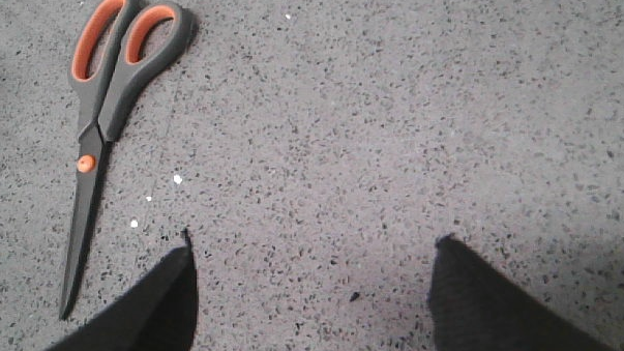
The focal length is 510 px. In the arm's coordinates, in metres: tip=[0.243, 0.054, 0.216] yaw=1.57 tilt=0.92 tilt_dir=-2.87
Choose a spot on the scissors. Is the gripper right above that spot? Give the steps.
Scissors: at (109, 91)
Where the gripper would land: (411, 341)
Offset right in the picture ≈ -0.158 m
Offset up in the picture ≈ 0.148 m
Picture right, in the arm's axes = (cos(yaw), sin(yaw)) = (cos(1.57), sin(1.57)) = (0.001, 1.000)
Picture up, in the arm's axes = (-sin(yaw), cos(yaw)) = (-1.000, 0.001)
Move = offset right × picture right + offset up × picture up = -0.158 × (0.001, 1.000) + 0.148 × (-1.000, 0.001) = (-0.148, -0.158) m
Goal = tip + move = (0.243, 0.054) + (-0.148, -0.158) = (0.095, -0.104) m
Distance to move = √((-0.148)² + (-0.158)²) = 0.216 m
Lined up (within 0.02 m)? 0.216 ≥ 0.02, so no
